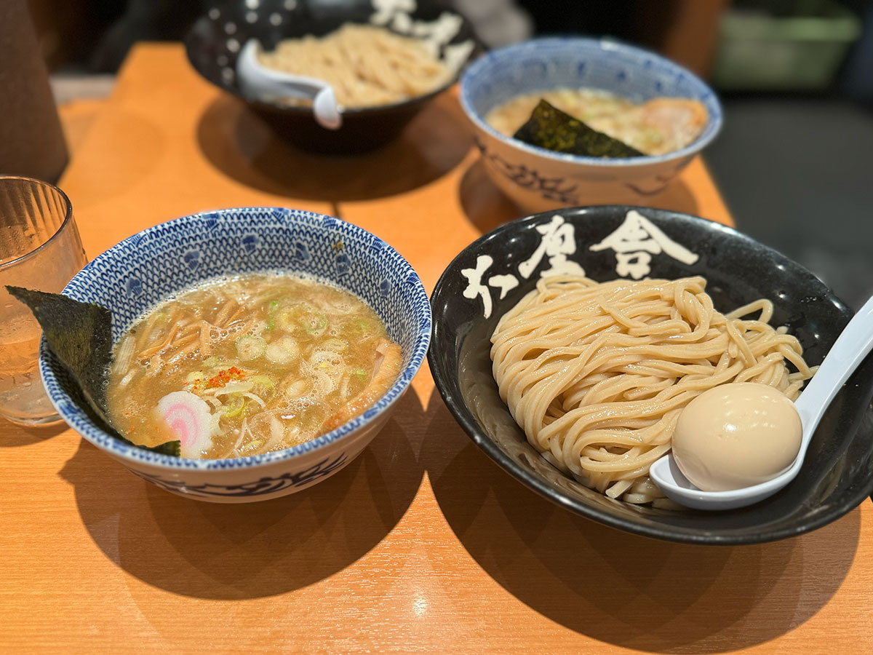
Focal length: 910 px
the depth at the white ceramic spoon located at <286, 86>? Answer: 725 millimeters.
